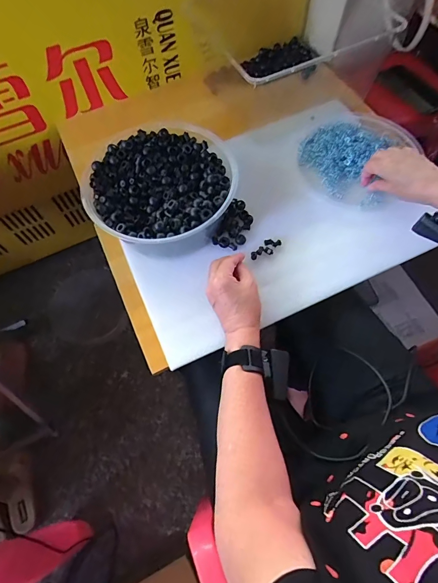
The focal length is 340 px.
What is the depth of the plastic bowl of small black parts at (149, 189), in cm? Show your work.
Endpoints: (79, 189), (236, 189)
Physical size ≈ 26.2 cm
Size in the image = 236 - 79 = 157 px
Distance = focal length · physical size / size in the image = 340 · 26.2 / 157 = 56.7 cm
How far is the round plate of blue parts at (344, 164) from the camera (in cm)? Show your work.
Endpoints: (298, 148), (421, 148)
Physical size ≈ 21.8 cm
Size in the image = 421 - 298 = 123 px
Distance = focal length · physical size / size in the image = 340 · 21.8 / 123 = 60.3 cm
